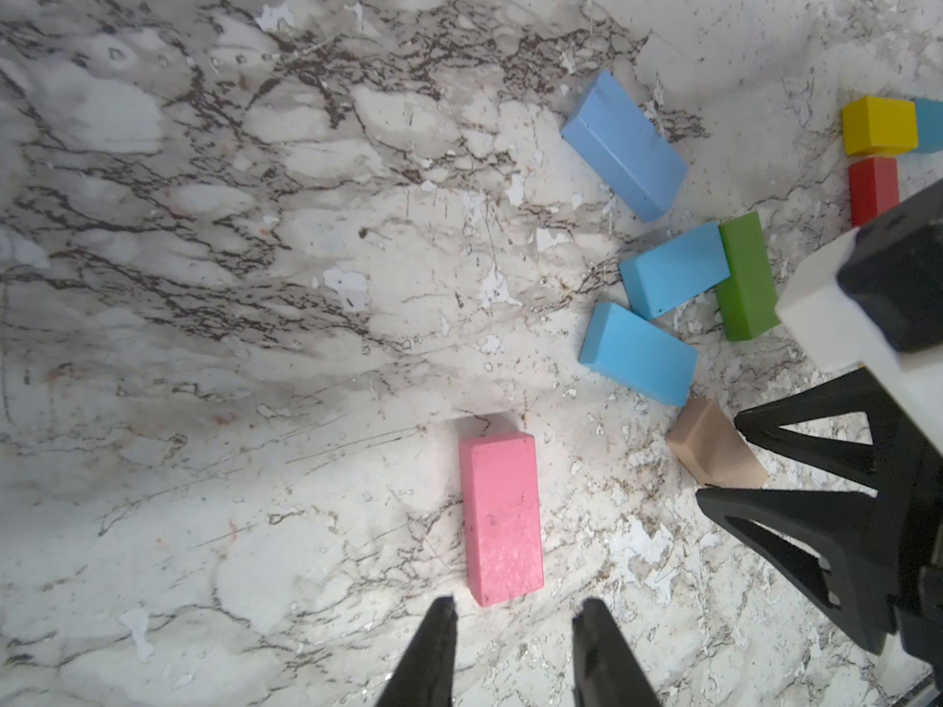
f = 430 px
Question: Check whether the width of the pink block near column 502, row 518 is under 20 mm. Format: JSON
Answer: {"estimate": false}

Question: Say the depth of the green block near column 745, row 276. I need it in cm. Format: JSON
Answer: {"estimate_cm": 23.0}

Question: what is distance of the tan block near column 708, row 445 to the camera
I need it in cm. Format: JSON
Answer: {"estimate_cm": 22.0}

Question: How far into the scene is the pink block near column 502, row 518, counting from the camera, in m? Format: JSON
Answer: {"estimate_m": 0.172}

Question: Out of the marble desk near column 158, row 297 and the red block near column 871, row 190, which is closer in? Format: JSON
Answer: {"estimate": "marble desk"}

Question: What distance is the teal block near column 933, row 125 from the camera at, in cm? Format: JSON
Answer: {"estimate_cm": 31.3}

